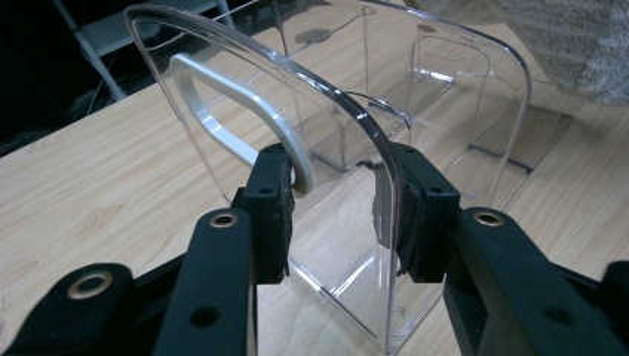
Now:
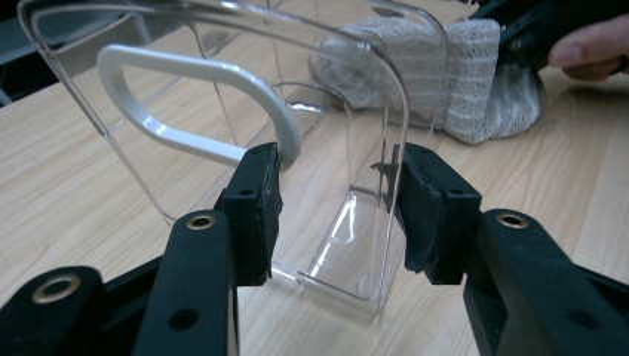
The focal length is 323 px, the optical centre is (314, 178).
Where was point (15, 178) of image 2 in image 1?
[140, 166]
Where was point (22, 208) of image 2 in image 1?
[147, 195]
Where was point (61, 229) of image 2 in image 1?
[181, 220]
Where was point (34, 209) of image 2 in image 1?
[157, 198]
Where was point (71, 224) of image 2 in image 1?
[190, 217]
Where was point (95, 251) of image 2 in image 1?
hidden
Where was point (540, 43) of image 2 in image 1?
out of view
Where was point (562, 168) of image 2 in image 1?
out of view
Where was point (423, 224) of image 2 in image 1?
on the gripper
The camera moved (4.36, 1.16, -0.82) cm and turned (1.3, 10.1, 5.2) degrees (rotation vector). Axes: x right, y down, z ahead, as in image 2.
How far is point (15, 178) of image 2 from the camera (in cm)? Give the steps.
Same point in image 1: (140, 166)
Lens distortion: small
With the camera's turn undone = (140, 166) rotated by (-1.3, -10.1, -5.2) degrees = (58, 193)
Parallax in x = 58 - 15 = 43 px
Pixels from centre = 58 - 314 = -256 px
Depth = (focal length × move right - pixels from centre × move ahead) / parallax = (323 × 4.36 - (-256) × (-0.82)) / 43 = (1408.28 - 209.92) / 43 = 1198.36 / 43 = 27.9 cm
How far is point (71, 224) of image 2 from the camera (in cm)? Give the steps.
Same point in image 1: (190, 217)
Lens distortion: small
With the camera's turn undone = (190, 217) rotated by (-1.3, -10.1, -5.2) degrees = (124, 243)
Parallax in x = 124 - 71 = 53 px
Pixels from centre = 124 - 314 = -190 px
Depth = (focal length × move right - pixels from centre × move ahead) / parallax = (323 × 4.36 - (-190) × (-0.82)) / 53 = (1408.28 - 155.8) / 53 = 1252.48 / 53 = 23.6 cm
